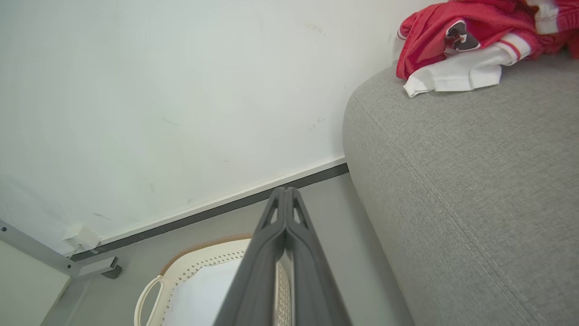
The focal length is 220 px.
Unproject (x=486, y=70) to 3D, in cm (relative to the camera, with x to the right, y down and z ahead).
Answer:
(22.2, -12.2, 23.1)

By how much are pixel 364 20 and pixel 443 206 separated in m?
0.46

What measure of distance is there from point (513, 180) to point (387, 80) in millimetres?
260

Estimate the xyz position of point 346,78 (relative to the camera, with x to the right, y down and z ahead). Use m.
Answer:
(0.147, -0.256, 0.547)

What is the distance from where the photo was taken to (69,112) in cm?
55.2

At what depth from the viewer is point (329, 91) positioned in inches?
22.23

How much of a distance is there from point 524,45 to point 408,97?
4.92 inches

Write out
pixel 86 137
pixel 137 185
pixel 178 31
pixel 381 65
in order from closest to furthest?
pixel 178 31 → pixel 381 65 → pixel 86 137 → pixel 137 185

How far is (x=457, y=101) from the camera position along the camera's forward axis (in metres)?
0.25

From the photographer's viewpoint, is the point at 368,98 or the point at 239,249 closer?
the point at 368,98

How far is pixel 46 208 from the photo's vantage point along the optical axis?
0.76 meters

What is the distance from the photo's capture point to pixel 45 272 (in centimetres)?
68.0

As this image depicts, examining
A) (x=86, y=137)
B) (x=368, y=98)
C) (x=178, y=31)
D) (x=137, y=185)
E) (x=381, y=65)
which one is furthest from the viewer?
(x=137, y=185)

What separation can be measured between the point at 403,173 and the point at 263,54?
0.42 m

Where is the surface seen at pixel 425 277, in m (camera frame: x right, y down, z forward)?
(0.135, 0.095, 0.210)

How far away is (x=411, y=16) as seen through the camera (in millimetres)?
341

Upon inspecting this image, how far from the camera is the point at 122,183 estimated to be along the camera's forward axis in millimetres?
709

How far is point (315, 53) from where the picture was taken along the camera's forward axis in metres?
0.51

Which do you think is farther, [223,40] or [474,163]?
[223,40]

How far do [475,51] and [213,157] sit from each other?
24.46 inches

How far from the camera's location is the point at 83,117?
563 mm

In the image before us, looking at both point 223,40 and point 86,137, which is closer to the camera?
point 223,40

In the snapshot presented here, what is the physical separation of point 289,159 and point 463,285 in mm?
560
